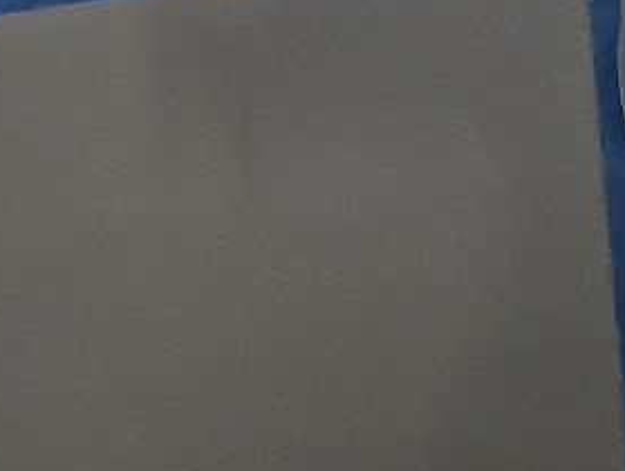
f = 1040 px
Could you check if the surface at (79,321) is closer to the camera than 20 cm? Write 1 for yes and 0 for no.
0
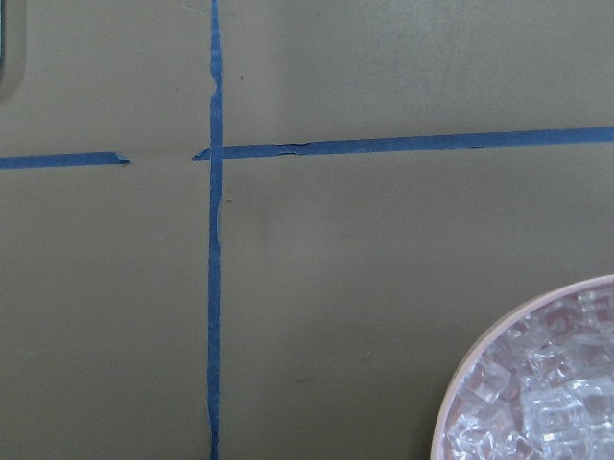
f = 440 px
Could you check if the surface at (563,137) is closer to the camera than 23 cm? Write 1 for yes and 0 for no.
0
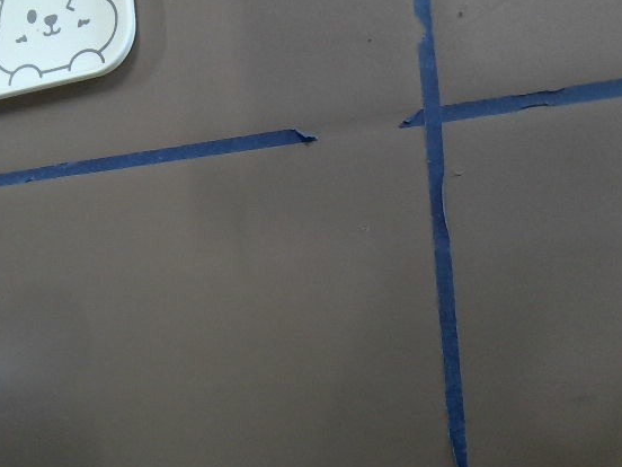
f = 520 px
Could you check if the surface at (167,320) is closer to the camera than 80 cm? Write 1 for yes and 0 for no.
1
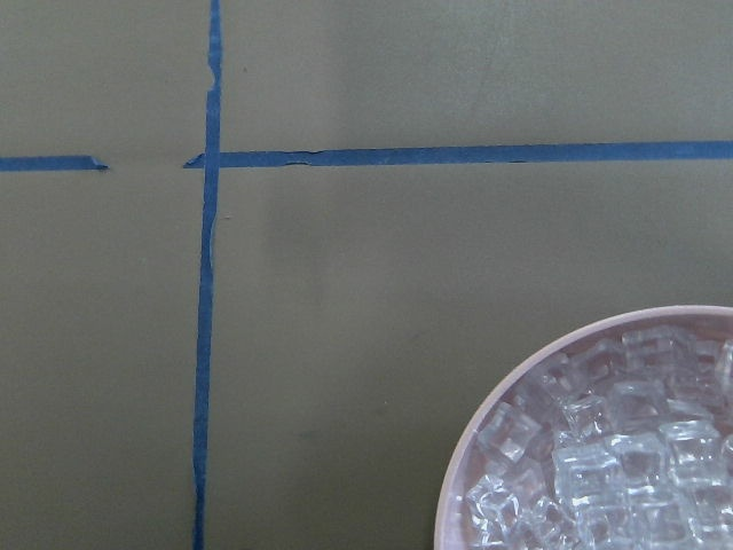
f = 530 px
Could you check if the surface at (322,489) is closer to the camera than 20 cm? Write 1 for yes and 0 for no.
0
